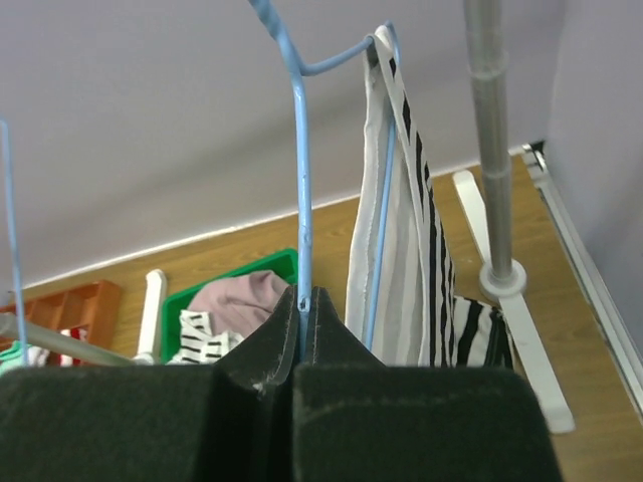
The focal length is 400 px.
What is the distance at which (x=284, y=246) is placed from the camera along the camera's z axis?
0.698m

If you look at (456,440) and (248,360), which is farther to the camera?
(248,360)

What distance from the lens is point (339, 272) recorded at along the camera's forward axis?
634 millimetres

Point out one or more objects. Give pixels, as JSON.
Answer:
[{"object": "light-blue hanger", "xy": [298, 152]}]

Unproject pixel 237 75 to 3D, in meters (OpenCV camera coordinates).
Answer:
(-0.110, -0.213, 0.499)

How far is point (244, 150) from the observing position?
60.6cm

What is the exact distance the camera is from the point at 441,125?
0.584 meters

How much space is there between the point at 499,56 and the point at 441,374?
0.261m

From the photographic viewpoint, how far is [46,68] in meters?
0.474

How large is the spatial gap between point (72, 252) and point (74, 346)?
366 mm

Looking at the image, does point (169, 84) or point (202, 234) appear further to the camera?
point (202, 234)

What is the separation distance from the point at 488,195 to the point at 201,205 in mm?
513

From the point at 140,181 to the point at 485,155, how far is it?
21.60 inches

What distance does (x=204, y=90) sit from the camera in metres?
0.514

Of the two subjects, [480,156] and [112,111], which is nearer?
[480,156]

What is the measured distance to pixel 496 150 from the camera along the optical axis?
0.306 metres

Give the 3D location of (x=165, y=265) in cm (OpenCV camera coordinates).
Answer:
(-31.4, 4.4, 77.6)

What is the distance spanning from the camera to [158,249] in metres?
0.806
